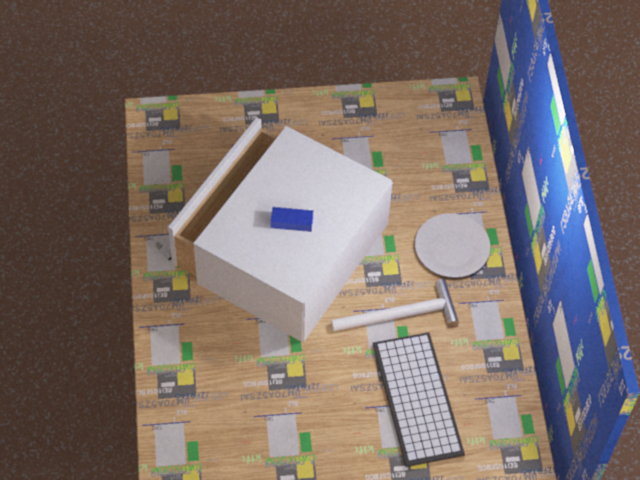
Please tell me the depth of the keyboard at x=418, y=399 as seen from the camera. I need it in feet. Roughly is fine.

11 feet.

From where this photo was taken, how far away is the plate at x=452, y=245? I need it in feet. Roughly is fine.

11 feet.

camera to the point at x=370, y=317 distance pls
I need it in feet. Roughly is fine.

11 feet.

Distance between the box at x=292, y=219 and the hammer at x=405, y=311 please
I need it in feet. Roughly is fine.

1 foot.

Relative to the camera, is the point at x=94, y=289 farther off than the hammer at x=405, y=311?

Yes.

How far from the camera would you say the box at x=292, y=219 is? I need it in feet. Roughly is fine.

11 feet.

What is the depth value of the point at x=457, y=454? I need it in feet. Roughly is fine.

10 feet.

How far back from the lens is the point at x=390, y=383? I need it in feet. Roughly is fine.

11 feet.

